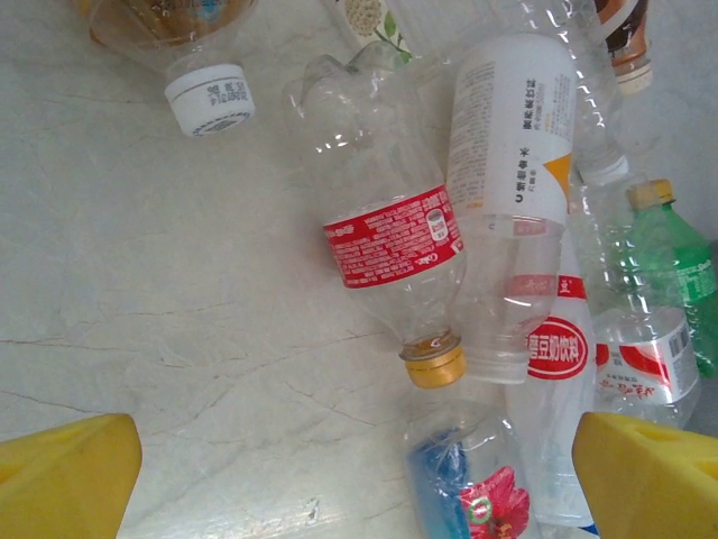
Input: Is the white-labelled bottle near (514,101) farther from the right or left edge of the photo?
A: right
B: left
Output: B
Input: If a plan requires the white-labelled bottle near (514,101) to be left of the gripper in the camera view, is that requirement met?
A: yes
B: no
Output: B
